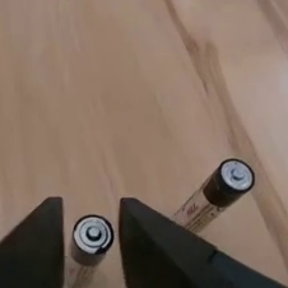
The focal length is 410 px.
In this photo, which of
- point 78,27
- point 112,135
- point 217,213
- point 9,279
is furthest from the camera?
point 78,27

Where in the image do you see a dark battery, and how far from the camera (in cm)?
(218, 192), 12.1 cm

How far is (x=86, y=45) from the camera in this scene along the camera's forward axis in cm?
18.4

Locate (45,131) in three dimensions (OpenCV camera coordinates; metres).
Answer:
(-0.039, -0.005, 0.158)

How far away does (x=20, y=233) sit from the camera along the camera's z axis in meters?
0.078

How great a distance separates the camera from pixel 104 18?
195mm

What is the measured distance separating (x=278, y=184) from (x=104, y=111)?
0.073 meters

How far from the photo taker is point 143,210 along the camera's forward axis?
0.097 metres

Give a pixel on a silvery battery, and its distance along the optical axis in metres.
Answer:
[91,244], 0.099 metres

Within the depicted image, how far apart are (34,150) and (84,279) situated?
2.11 inches

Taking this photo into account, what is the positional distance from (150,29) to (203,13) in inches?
1.19

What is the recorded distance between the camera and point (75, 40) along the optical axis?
184 millimetres

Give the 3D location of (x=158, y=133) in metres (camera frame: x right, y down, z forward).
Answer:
(0.005, -0.004, 0.170)

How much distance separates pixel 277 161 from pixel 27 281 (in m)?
0.137

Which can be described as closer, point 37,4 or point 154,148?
point 154,148

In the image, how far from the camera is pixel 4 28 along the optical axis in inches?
7.02

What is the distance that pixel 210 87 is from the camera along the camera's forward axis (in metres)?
0.189

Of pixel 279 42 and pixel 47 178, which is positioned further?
pixel 279 42

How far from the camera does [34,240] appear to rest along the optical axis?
2.94 inches
